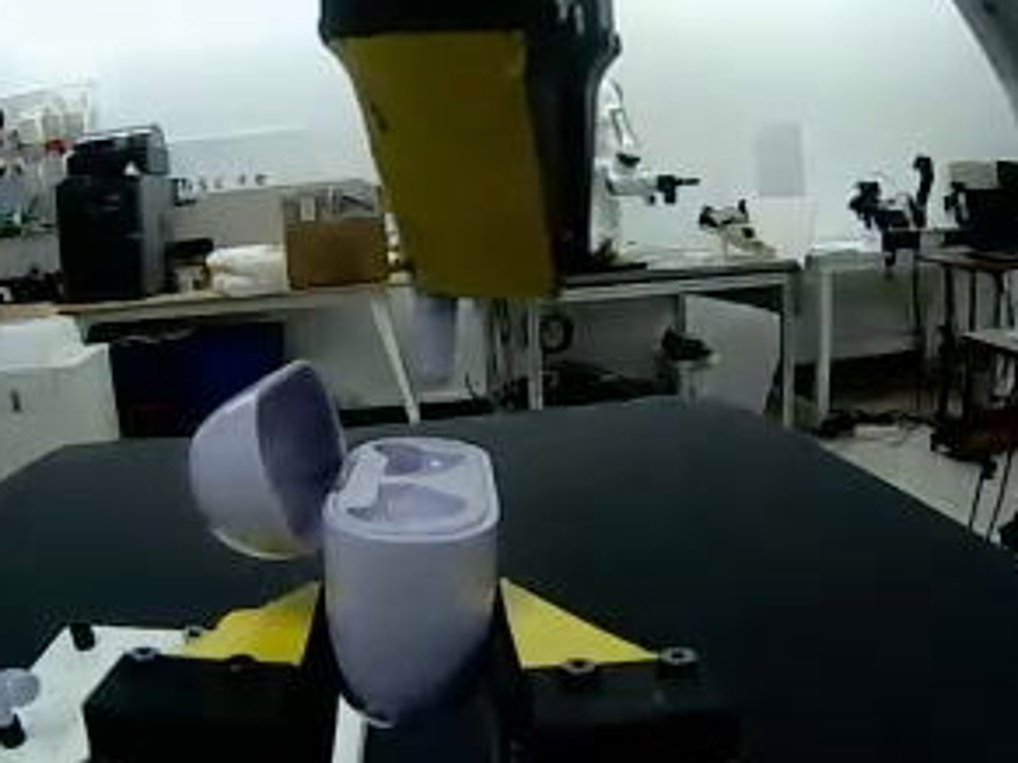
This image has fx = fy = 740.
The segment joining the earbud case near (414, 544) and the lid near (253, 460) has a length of twenty-five millimetres.
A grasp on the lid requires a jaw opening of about twenty-three millimetres.
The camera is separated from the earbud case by ninety-seven millimetres.
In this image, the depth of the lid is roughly one hundred one millimetres.
